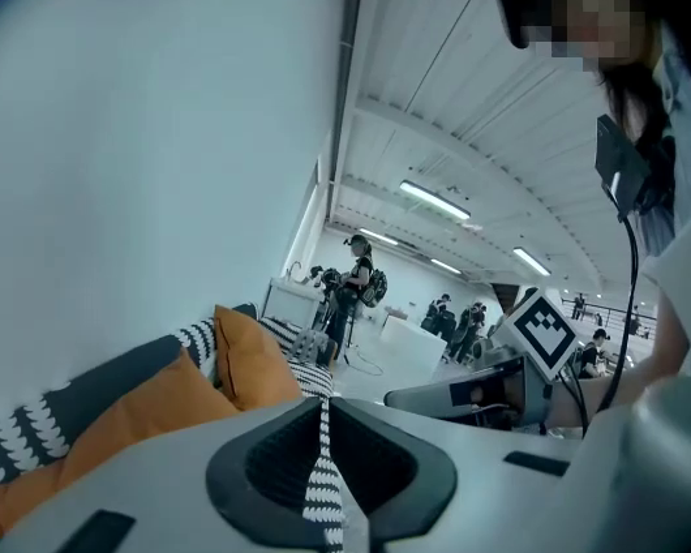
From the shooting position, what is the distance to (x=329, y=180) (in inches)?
141.30

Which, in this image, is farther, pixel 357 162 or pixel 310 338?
pixel 357 162

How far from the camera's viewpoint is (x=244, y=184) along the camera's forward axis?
742mm

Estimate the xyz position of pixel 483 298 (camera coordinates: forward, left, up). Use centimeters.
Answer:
(560.6, -434.5, -58.0)

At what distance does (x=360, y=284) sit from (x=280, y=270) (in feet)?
2.926

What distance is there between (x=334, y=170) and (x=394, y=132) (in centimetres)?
140.8

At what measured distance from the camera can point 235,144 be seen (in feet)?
1.868

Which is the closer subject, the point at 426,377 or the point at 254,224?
the point at 254,224

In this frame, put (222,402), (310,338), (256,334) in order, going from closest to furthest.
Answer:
1. (222,402)
2. (256,334)
3. (310,338)

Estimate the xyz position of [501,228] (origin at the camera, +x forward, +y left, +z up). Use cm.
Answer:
(326.3, -294.4, 96.1)

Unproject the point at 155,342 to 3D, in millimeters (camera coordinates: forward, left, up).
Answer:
(399, 543, -175)

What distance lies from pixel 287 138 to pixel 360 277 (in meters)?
1.531

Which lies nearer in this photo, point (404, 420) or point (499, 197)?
point (404, 420)

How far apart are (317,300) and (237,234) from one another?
1.049 metres

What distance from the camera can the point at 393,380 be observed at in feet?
7.735

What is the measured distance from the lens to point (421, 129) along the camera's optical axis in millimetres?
1828

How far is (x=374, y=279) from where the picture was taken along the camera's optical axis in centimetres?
225.2

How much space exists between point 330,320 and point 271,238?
140.1 cm

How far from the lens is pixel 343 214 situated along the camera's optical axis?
17.158 feet

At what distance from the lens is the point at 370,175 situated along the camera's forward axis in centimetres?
339.2

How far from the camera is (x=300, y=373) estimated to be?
3.391 feet

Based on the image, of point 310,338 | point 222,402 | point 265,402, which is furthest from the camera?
point 310,338

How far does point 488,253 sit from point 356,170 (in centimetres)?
365.8
